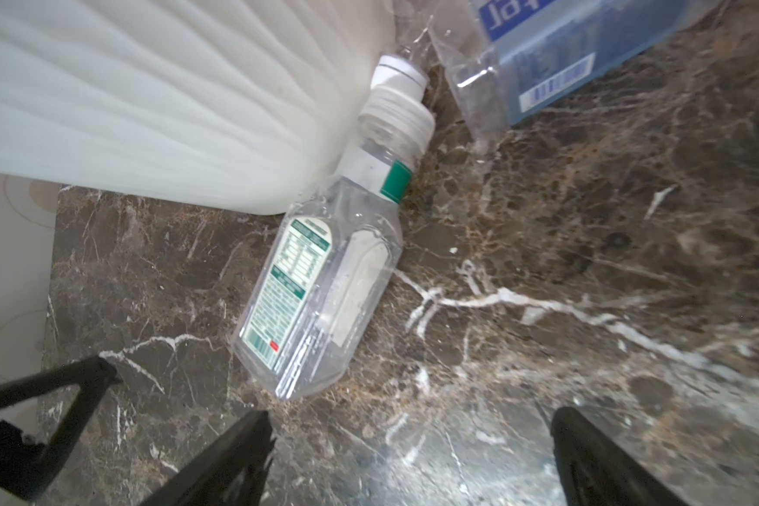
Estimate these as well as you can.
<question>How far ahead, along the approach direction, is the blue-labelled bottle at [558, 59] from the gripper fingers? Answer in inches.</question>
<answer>3.2 inches</answer>
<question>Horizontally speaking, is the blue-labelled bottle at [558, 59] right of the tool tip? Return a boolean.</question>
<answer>true</answer>
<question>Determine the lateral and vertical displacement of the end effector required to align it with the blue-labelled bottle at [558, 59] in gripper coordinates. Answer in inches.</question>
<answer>2.5 inches right and 4.0 inches up</answer>
